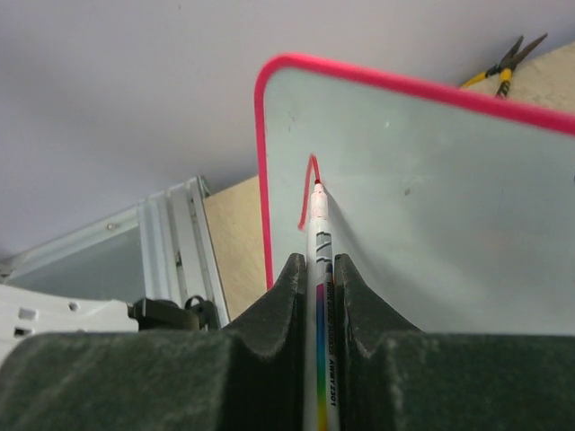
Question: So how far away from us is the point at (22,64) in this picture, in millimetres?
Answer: Maybe 402 millimeters.

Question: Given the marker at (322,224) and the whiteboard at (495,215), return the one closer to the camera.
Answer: Going with the whiteboard.

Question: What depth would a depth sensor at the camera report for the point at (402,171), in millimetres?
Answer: About 153 millimeters.

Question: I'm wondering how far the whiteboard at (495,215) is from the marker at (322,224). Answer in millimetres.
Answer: Straight line: 67 millimeters.

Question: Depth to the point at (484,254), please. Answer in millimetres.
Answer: Looks like 142 millimeters.

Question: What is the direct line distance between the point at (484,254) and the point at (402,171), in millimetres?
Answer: Looks like 45 millimeters.

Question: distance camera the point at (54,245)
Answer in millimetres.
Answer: Roughly 572 millimeters from the viewpoint.

